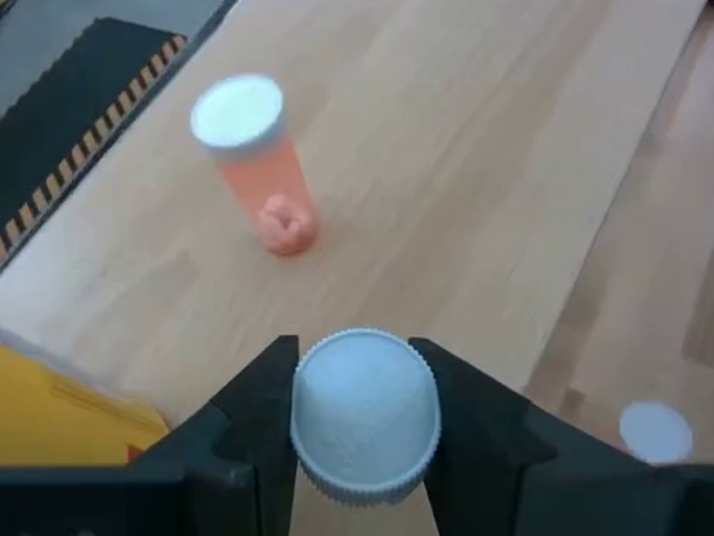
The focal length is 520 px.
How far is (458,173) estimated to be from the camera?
18.9 cm

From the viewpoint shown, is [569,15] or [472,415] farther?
[569,15]

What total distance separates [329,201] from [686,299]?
0.23m

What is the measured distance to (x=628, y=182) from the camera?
1.140ft

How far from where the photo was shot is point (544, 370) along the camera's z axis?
29.9 cm

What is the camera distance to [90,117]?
1782 millimetres

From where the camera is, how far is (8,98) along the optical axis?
6.280ft

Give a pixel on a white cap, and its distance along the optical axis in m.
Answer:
[238, 112], 0.132 m

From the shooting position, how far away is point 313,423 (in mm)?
84

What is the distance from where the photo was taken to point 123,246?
0.20 metres

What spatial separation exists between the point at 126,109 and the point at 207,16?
0.51 meters

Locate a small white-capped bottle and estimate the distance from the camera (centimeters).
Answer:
[367, 417], 8.4 centimeters

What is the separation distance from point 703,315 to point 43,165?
1.95 m

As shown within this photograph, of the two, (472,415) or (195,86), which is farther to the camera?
(195,86)

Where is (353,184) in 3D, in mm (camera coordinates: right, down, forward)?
(-2, -31, 193)

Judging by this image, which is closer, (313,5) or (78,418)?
(78,418)

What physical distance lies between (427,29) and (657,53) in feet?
0.29

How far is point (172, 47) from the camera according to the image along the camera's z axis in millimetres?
1876

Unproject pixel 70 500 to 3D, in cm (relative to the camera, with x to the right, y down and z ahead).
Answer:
(-2.0, 1.6, 3.4)
